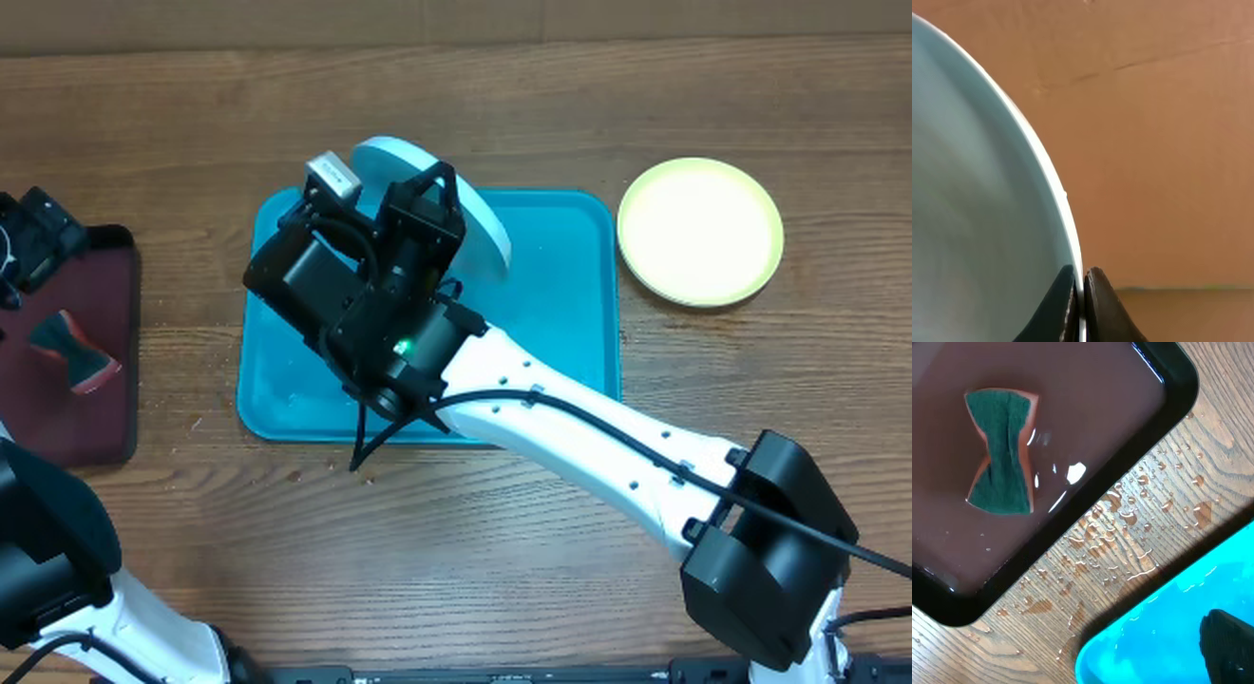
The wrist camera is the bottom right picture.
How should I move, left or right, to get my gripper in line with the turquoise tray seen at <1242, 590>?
right
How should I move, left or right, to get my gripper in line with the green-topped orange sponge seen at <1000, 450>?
left
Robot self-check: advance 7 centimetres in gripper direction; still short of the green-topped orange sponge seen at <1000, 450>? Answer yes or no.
yes
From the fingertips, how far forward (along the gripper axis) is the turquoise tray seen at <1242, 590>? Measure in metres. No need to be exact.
0.17 metres
